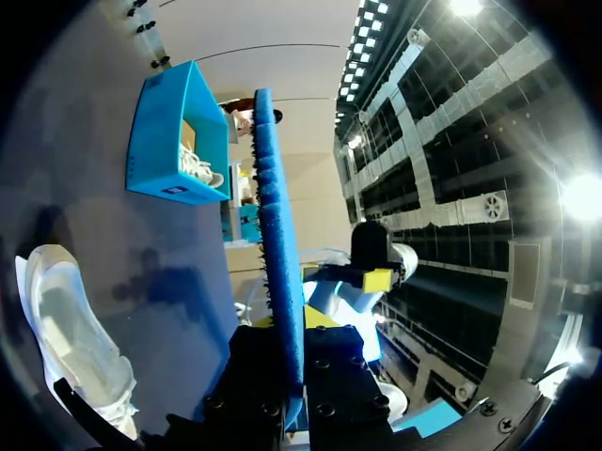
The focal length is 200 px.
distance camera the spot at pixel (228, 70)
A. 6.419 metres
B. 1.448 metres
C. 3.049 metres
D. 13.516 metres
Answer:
B
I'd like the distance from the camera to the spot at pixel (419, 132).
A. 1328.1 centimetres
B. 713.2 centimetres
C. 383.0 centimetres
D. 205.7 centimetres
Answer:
C
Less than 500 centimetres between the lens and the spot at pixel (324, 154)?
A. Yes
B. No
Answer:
A
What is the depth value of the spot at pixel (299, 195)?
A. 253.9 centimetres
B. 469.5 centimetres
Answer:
A
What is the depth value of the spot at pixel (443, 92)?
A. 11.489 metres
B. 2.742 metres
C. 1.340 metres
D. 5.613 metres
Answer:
B
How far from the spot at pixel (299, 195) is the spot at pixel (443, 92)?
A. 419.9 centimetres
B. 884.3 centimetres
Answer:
A
